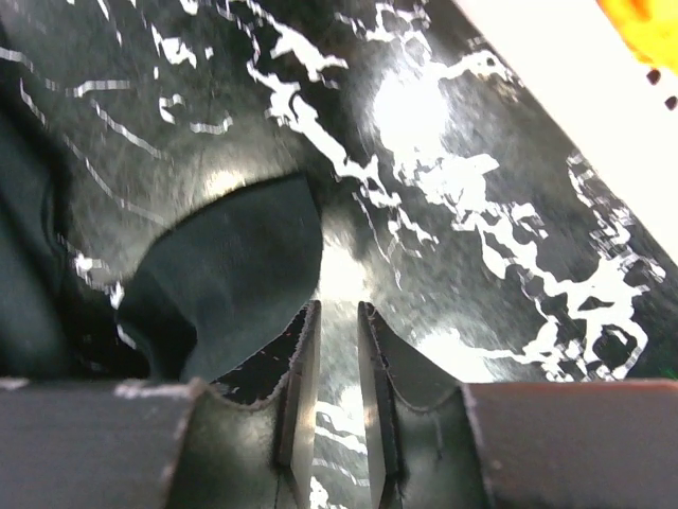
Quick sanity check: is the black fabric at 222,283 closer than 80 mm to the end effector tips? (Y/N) Y
